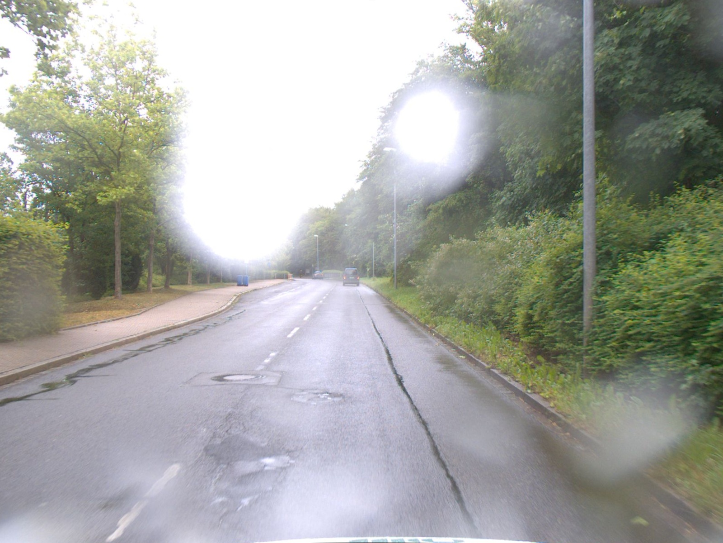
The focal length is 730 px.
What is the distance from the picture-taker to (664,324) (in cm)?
702

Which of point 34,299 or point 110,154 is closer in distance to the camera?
point 34,299

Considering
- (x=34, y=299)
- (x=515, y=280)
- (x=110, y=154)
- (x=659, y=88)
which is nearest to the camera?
(x=659, y=88)

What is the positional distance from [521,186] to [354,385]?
855 inches

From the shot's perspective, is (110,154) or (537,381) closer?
(537,381)

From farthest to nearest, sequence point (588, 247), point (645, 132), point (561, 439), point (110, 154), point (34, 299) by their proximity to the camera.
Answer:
point (110, 154)
point (34, 299)
point (645, 132)
point (588, 247)
point (561, 439)

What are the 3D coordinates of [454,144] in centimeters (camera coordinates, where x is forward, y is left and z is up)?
(3702, -473, 615)

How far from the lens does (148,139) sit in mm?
31479

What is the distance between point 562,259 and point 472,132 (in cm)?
2912

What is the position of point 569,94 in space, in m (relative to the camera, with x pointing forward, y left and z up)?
(11.81, -3.38, 2.74)

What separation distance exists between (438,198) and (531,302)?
2994cm

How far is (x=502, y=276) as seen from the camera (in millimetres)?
15528

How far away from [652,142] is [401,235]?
37.6 m

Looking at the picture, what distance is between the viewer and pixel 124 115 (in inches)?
1073

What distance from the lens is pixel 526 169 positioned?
2454 centimetres

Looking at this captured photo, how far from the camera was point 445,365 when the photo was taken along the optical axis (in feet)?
39.2

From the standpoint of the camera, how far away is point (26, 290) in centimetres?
1569

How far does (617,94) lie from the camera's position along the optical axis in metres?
11.7

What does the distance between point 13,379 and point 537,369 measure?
7.41 meters

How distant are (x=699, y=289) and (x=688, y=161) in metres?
4.78

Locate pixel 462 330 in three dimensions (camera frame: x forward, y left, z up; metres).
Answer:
(15.62, -2.16, -1.20)

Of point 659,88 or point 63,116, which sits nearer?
point 659,88

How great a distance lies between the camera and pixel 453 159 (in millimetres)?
40455
